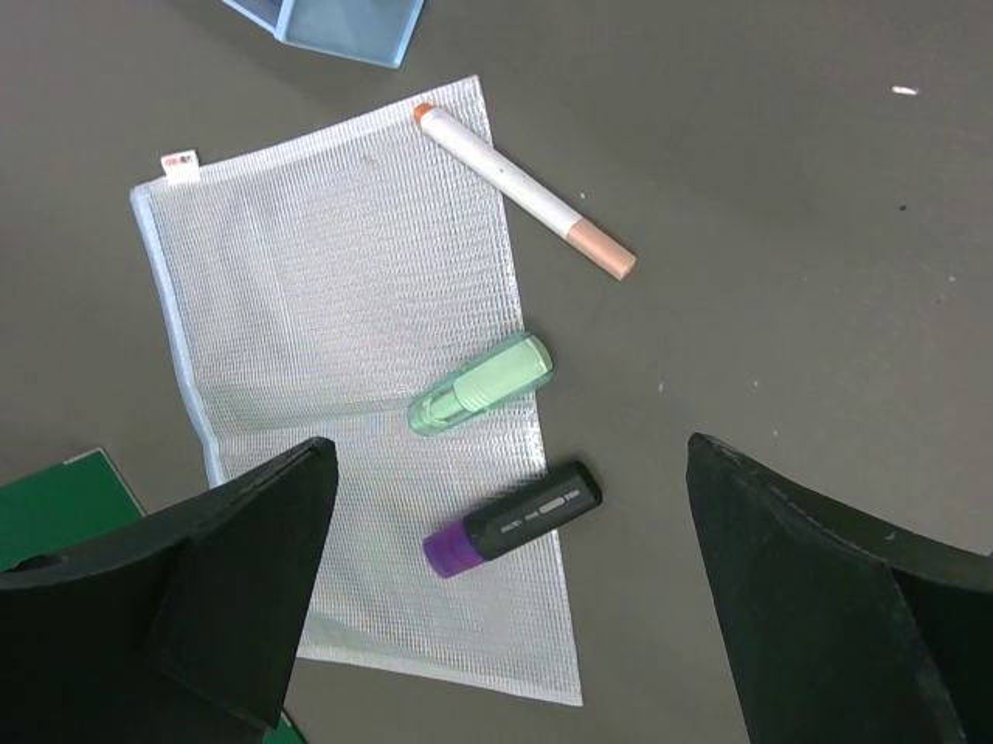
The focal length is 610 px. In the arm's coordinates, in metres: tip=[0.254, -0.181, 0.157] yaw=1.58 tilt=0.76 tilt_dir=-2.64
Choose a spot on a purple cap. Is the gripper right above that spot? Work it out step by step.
Purple cap: at (450, 551)
Going straight down, the gripper lands at: (641, 352)
Gap right in the image ≈ -0.095 m
Gap up in the image ≈ -0.111 m
Image right, in the arm's axes = (cos(yaw), sin(yaw)) = (cos(1.58), sin(1.58)) = (-0.009, 1.000)
Image up, in the arm's axes = (-sin(yaw), cos(yaw)) = (-1.000, -0.009)
Move = gap right × image right + gap up × image up = -0.095 × (-0.009, 1.000) + (-0.111) × (-1.000, -0.009) = (0.112, -0.094) m
Target = tip + move = (0.254, -0.181) + (0.112, -0.094) = (0.366, -0.275) m
Distance to move = √(0.112² + (-0.094)²) = 0.146 m
Lined up (within 0.02 m)? 0.146 ≥ 0.02, so no
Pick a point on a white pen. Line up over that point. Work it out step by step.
White pen: at (439, 124)
Going straight down, the gripper lands at: (641, 352)
Gap right in the image ≈ -0.092 m
Gap up in the image ≈ 0.103 m
Image right, in the arm's axes = (cos(yaw), sin(yaw)) = (cos(1.58), sin(1.58)) = (-0.009, 1.000)
Image up, in the arm's axes = (-sin(yaw), cos(yaw)) = (-1.000, -0.009)
Move = gap right × image right + gap up × image up = -0.092 × (-0.009, 1.000) + 0.103 × (-1.000, -0.009) = (-0.102, -0.093) m
Target = tip + move = (0.254, -0.181) + (-0.102, -0.093) = (0.152, -0.274) m
Distance to move = √((-0.102)² + (-0.093)²) = 0.138 m
Lined up to begin with (within 0.02 m)? 0.138 ≥ 0.02, so no
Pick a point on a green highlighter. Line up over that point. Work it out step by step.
Green highlighter: at (515, 368)
Going straight down, the gripper lands at: (641, 352)
Gap right in the image ≈ -0.055 m
Gap up in the image ≈ -0.007 m
Image right, in the arm's axes = (cos(yaw), sin(yaw)) = (cos(1.58), sin(1.58)) = (-0.009, 1.000)
Image up, in the arm's axes = (-sin(yaw), cos(yaw)) = (-1.000, -0.009)
Move = gap right × image right + gap up × image up = -0.055 × (-0.009, 1.000) + (-0.007) × (-1.000, -0.009) = (0.007, -0.055) m
Target = tip + move = (0.254, -0.181) + (0.007, -0.055) = (0.261, -0.236) m
Distance to move = √(0.007² + (-0.055)²) = 0.055 m
Lined up to begin with (within 0.02 m)? 0.055 ≥ 0.02, so no
